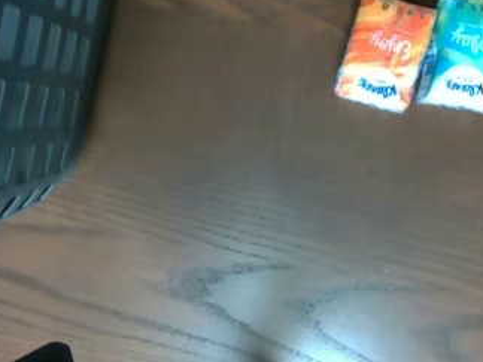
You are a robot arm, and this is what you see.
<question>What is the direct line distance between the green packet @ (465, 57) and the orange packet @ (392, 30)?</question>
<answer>It's about 5.3 centimetres.</answer>
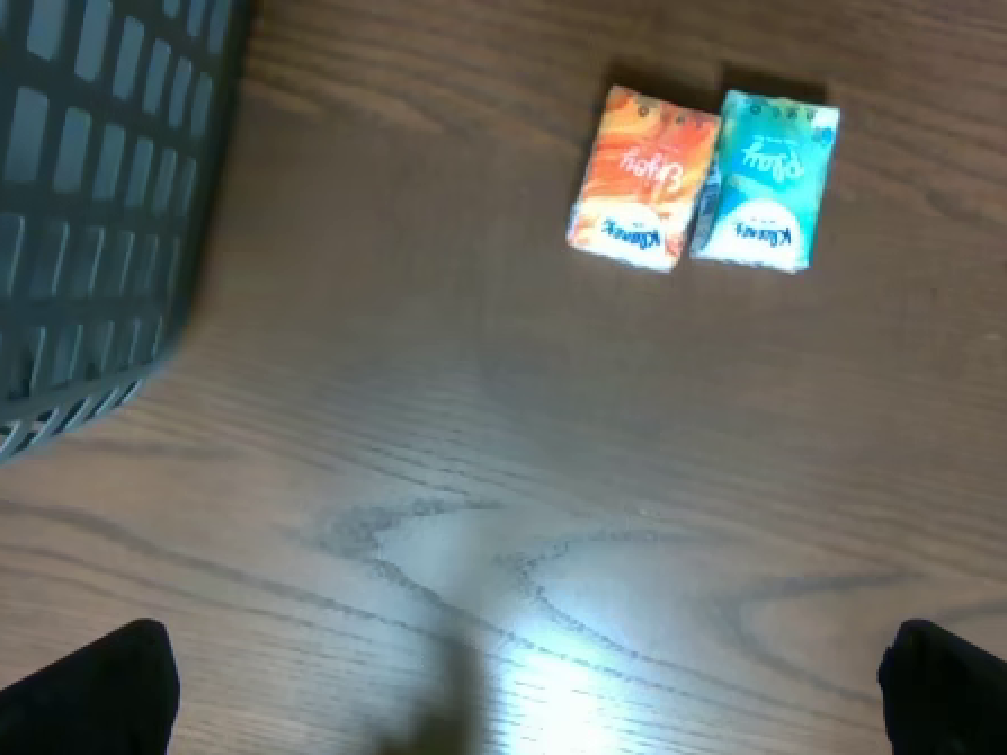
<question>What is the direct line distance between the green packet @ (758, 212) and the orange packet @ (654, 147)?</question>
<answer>It's about 5.6 centimetres.</answer>
